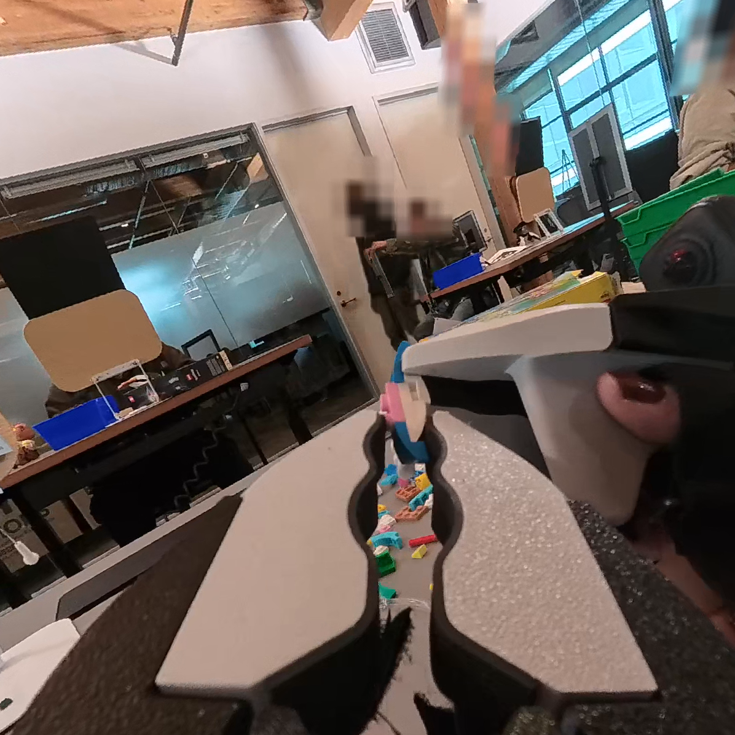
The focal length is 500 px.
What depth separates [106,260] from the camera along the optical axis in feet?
5.449

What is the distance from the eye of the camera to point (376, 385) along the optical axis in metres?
4.637

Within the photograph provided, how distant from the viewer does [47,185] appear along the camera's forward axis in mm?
3769

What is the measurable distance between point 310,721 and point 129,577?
54.2 cm

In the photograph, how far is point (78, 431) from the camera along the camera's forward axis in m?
1.752

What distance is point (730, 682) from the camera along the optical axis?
0.054 meters

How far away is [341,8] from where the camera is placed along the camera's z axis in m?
4.543

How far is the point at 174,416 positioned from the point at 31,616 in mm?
1285

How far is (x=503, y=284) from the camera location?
345.5 centimetres

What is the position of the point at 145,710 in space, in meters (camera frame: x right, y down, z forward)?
(-0.027, 0.043, 0.056)

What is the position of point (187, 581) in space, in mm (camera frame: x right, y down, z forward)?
(-28, 34, 74)

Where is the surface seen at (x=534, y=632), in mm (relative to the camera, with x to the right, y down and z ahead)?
(24, 38, 63)

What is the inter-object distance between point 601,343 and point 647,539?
0.212 feet

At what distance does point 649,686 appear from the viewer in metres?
0.055

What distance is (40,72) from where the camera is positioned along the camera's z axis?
3743 millimetres
